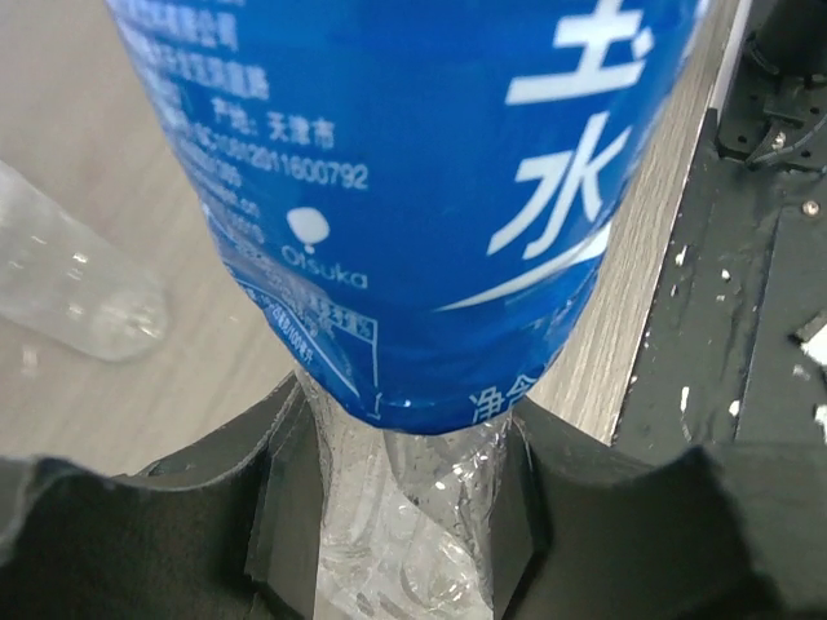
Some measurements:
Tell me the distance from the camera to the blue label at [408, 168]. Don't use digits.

five centimetres

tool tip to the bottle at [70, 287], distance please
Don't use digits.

twenty-two centimetres

